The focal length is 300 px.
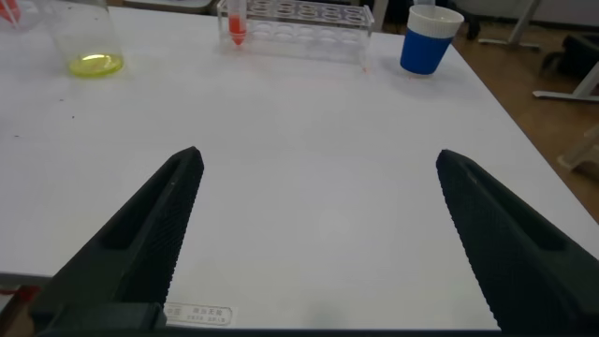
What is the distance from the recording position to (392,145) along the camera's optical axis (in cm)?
36.6

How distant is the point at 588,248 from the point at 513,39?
315.1 centimetres

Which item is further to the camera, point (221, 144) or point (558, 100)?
point (558, 100)

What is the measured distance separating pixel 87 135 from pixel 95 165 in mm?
54

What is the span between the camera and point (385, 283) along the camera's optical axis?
0.241m

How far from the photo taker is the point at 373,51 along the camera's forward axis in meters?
0.557

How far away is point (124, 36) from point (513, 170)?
62.6 cm

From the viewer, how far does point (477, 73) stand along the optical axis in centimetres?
222.9

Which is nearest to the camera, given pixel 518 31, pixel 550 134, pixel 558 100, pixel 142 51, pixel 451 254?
pixel 451 254

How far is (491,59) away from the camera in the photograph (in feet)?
8.027

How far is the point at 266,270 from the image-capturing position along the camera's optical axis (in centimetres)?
24.0

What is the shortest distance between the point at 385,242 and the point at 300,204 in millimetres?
83

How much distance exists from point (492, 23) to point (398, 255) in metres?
3.851

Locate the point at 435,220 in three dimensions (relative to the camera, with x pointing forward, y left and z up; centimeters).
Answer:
(29.0, -13.3, -4.7)

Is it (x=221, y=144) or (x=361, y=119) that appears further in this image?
(x=361, y=119)

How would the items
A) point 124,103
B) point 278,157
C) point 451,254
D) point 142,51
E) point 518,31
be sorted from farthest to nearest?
1. point 518,31
2. point 142,51
3. point 124,103
4. point 278,157
5. point 451,254

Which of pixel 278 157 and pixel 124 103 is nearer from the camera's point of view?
pixel 278 157

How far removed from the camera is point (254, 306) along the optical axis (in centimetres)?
21.9

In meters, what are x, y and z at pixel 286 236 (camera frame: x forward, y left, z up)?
(0.264, 0.009, -0.056)

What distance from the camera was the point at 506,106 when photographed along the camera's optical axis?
1.903 meters

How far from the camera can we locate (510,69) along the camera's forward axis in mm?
2320

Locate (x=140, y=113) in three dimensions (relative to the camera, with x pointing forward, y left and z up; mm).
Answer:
(370, 191, 71)

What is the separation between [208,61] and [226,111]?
0.472ft
